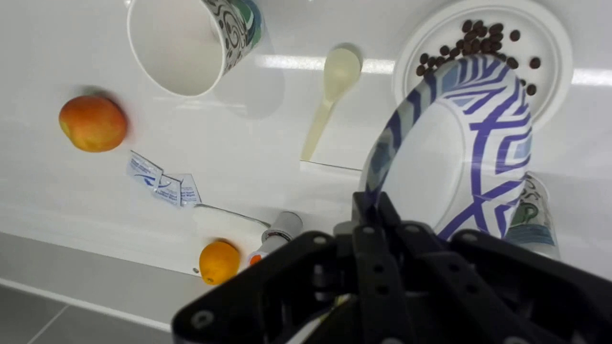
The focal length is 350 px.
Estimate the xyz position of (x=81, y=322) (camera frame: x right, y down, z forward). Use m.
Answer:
(-0.390, 0.255, 0.605)

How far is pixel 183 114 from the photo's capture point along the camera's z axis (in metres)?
0.471

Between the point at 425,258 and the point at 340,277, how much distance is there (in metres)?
0.034

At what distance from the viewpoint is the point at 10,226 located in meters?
0.786

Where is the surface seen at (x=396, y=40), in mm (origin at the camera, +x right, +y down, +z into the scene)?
(85, -130, 341)

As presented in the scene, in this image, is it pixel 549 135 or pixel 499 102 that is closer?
pixel 499 102

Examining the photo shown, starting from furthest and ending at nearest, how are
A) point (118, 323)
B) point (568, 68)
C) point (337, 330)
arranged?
point (118, 323) > point (568, 68) > point (337, 330)

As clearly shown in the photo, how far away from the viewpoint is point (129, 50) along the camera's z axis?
1.457 feet

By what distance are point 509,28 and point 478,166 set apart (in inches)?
6.95

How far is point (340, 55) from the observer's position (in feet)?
1.189

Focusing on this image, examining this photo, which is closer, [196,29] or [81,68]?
[196,29]

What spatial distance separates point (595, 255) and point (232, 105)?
45.6 centimetres

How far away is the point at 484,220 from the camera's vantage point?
21.4cm

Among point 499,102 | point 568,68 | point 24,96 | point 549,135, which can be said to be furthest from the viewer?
point 24,96

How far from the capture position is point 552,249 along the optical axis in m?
0.277

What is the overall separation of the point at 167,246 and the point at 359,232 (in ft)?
1.955

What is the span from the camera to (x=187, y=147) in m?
0.500

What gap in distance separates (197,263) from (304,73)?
1.398 feet

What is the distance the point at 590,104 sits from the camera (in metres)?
0.318

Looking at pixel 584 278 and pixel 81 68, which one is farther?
pixel 81 68

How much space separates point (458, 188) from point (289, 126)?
255 millimetres

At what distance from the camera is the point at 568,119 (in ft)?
1.084

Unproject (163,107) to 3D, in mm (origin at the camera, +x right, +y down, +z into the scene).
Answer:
(-196, -91, 475)
